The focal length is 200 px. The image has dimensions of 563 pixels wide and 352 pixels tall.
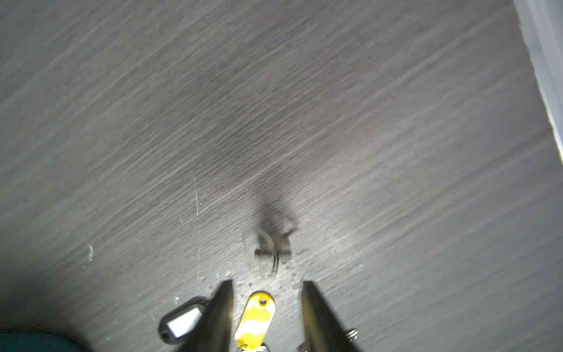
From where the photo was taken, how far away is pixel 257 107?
13.4cm

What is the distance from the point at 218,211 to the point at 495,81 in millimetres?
207

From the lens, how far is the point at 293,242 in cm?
15.0

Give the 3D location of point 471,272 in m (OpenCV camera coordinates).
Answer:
(0.155, 0.069, 0.154)

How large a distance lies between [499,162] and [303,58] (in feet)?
0.511

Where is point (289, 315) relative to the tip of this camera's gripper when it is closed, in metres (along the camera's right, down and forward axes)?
(0.013, 0.054, 0.065)

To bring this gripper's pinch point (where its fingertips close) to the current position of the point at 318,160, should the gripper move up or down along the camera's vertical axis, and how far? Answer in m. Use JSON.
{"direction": "up", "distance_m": 0.061}

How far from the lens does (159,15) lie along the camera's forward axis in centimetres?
12.5

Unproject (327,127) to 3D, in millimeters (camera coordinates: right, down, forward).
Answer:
(37, -32, 136)

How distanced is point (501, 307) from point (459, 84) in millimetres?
168

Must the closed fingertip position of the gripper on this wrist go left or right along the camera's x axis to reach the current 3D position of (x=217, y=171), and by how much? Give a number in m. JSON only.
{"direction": "left", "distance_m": 0.041}

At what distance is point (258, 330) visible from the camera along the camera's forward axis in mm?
159

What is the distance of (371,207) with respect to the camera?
146mm

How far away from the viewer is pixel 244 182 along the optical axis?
142 millimetres

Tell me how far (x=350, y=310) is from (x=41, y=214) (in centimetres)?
24.7

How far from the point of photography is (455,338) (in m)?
0.164

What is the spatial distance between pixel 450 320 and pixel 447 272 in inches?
1.63

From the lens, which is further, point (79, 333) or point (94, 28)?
point (79, 333)

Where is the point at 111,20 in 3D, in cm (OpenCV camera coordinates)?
(-10.3, -9.3, 12.5)

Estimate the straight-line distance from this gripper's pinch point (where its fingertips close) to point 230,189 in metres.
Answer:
0.071

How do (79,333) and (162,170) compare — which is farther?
(79,333)

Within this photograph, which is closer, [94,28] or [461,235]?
[94,28]

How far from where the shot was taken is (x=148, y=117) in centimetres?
13.5

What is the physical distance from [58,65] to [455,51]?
0.261 m

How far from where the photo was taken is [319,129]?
0.136 meters
